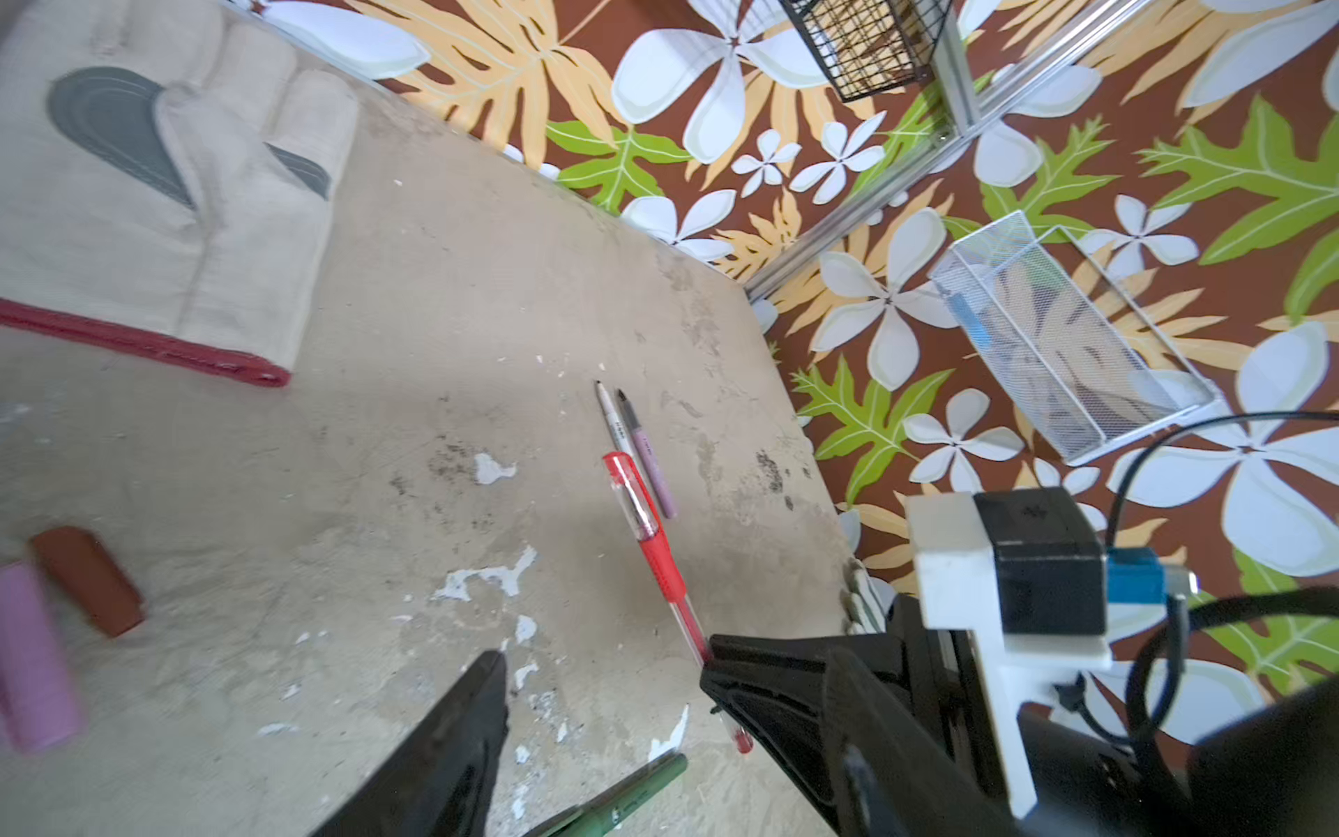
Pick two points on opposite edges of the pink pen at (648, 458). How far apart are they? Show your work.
True span ~ 12.1 cm
Edges: (620, 389), (673, 517)
Span in the image = sqrt((673 - 620)**2 + (517 - 389)**2) = 139 px
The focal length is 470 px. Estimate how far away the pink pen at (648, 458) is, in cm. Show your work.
Distance from the camera = focal length * true span / span in the image = 470 * 12.1 / 139 = 40.9 cm
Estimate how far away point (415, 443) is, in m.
0.29
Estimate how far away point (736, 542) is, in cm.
48.4
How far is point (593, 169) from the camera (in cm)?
57.8
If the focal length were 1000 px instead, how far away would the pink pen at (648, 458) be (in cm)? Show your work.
Distance from the camera = focal length * true span / span in the image = 1000 * 12.1 / 139 = 87.1 cm
